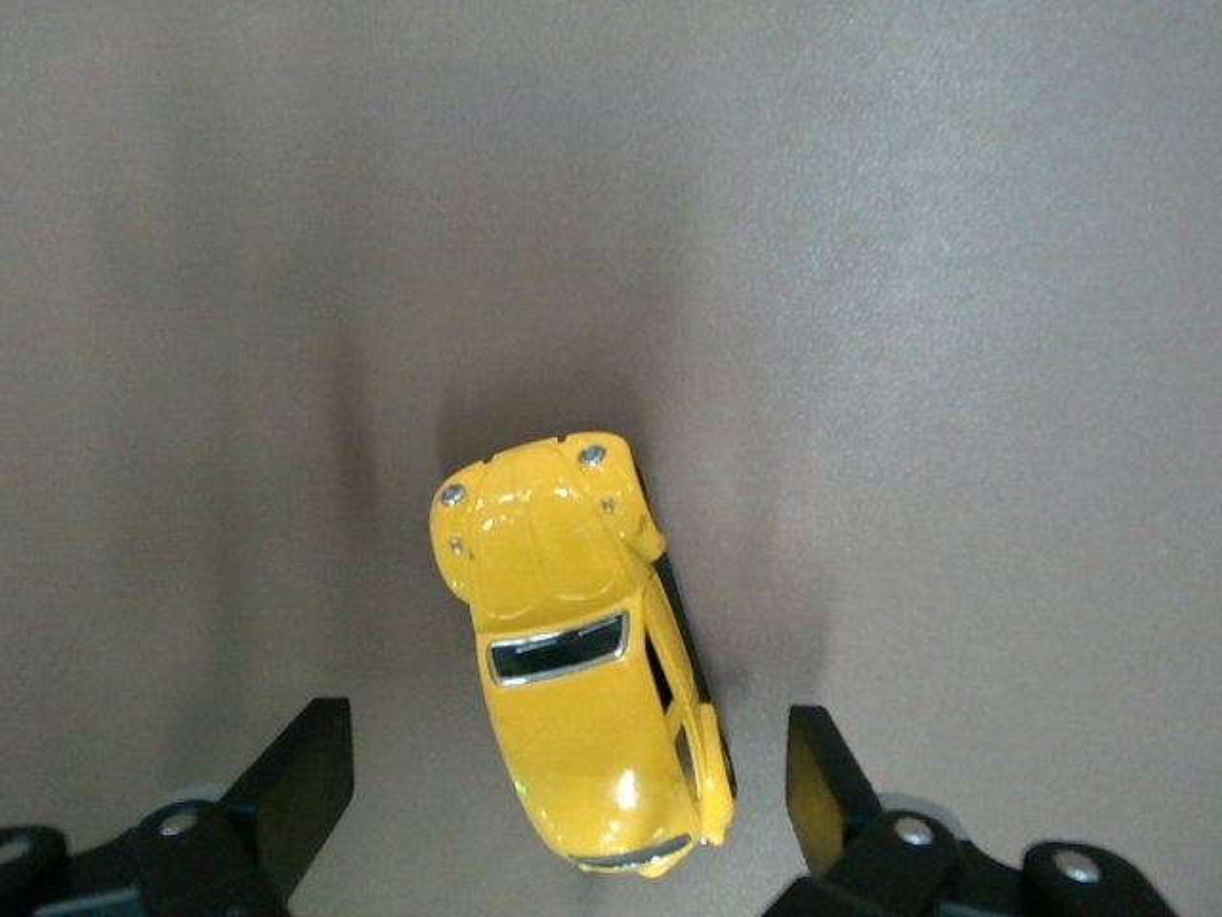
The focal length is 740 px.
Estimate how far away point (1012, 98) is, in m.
0.147
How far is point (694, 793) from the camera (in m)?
0.159
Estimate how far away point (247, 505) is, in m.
0.179
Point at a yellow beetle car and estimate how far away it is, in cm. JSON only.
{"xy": [548, 543], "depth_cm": 15.3}
